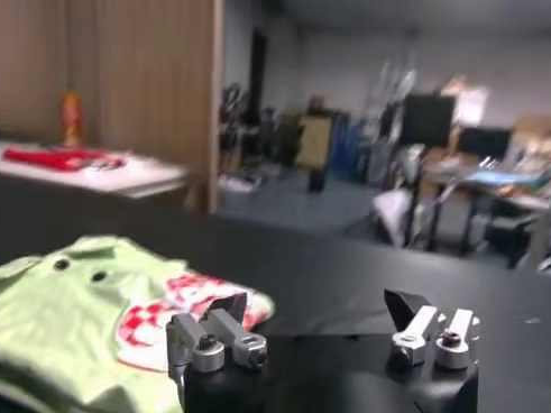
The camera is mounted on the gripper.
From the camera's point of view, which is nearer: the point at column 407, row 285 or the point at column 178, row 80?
the point at column 407, row 285
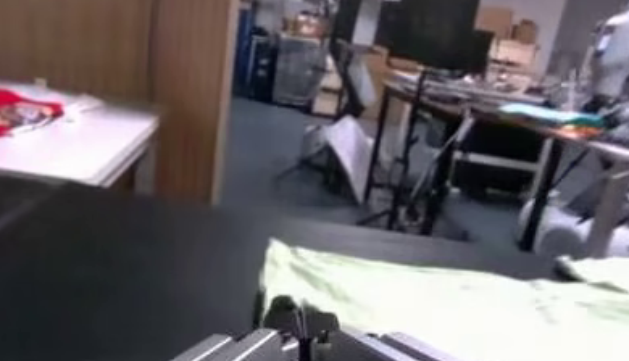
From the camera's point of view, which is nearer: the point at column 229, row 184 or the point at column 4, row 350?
the point at column 4, row 350
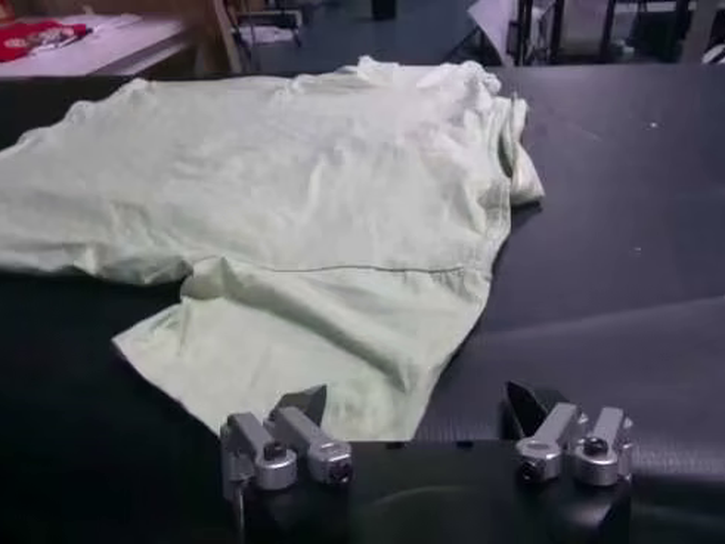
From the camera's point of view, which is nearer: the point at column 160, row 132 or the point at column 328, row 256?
the point at column 328, row 256
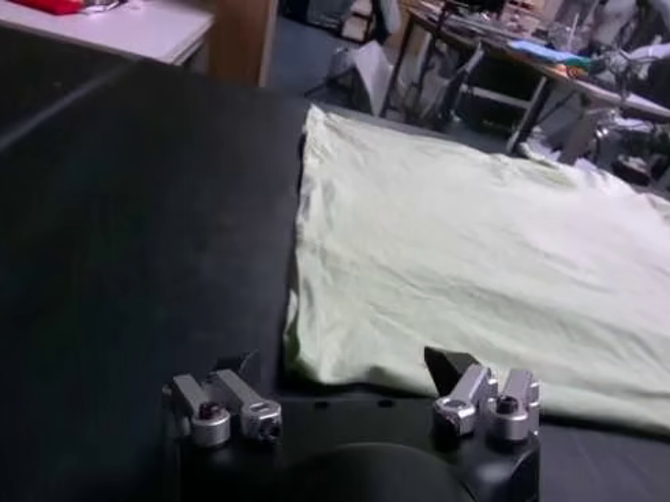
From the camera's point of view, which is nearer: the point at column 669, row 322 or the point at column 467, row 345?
the point at column 467, row 345
